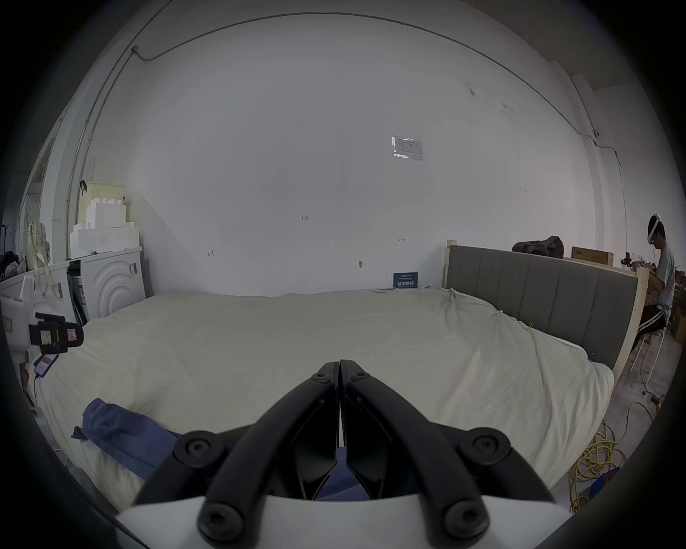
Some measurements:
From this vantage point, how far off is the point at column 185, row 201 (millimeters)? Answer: 1051 millimeters.
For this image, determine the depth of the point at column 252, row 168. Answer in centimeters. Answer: 107.4 centimeters.
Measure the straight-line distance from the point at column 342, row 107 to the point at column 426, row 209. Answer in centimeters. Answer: 89.6 centimeters.
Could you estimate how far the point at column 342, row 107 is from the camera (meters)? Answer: 1.047 meters.
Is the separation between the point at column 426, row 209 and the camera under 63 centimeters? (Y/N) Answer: N.
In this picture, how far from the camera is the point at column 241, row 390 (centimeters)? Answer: 38.0 centimeters.
